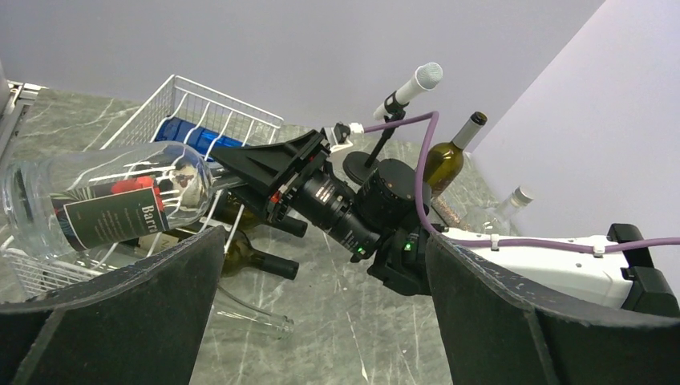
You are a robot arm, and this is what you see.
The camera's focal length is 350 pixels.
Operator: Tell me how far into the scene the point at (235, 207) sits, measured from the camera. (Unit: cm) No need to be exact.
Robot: 56 cm
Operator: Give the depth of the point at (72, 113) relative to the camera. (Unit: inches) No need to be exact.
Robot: 25 in
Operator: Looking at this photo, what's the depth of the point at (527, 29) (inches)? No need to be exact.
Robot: 33 in
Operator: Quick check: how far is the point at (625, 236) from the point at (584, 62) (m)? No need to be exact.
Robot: 0.72 m
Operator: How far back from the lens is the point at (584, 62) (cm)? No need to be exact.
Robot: 87 cm
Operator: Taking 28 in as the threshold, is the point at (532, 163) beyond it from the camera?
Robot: yes
